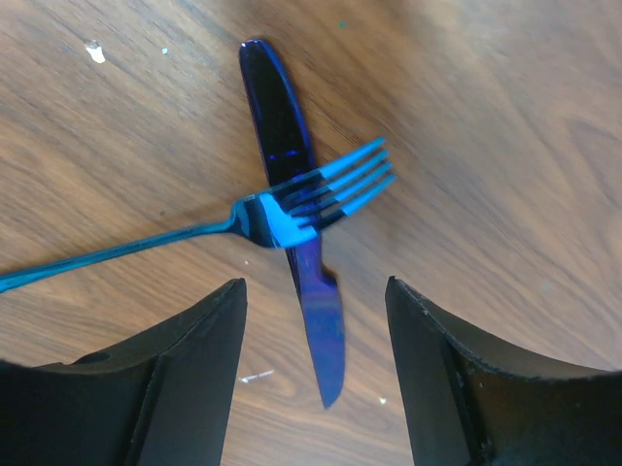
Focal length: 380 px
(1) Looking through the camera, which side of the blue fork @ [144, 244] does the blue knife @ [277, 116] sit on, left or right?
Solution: Right.
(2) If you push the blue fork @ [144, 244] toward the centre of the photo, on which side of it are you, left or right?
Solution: Left.
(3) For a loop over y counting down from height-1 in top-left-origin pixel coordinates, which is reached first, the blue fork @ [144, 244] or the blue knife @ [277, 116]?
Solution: The blue fork.
